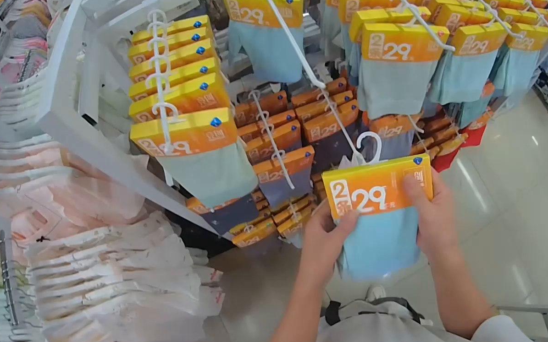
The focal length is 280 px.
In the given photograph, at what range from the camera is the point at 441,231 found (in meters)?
0.298

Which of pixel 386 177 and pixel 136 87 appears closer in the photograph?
pixel 386 177

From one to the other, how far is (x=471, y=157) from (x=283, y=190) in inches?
63.61

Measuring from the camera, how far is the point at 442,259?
306 mm

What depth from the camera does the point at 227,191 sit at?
46.5 cm

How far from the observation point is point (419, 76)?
16.45 inches

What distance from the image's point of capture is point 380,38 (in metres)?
0.366

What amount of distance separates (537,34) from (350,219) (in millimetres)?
597

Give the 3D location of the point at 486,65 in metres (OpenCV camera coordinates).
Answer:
(0.433, -0.233, 0.437)

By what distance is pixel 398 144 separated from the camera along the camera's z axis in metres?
0.668

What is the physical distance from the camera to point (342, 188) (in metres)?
0.338

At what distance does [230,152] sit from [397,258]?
11.14 inches

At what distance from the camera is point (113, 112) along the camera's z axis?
27.36 inches

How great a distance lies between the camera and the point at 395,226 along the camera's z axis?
34.1cm

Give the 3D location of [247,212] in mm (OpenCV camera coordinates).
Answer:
(-67, 104, 706)

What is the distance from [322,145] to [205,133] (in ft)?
1.373

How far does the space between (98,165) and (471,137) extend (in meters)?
1.191

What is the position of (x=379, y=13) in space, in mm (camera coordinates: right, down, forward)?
(152, -246, 363)

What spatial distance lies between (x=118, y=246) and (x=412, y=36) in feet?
2.320
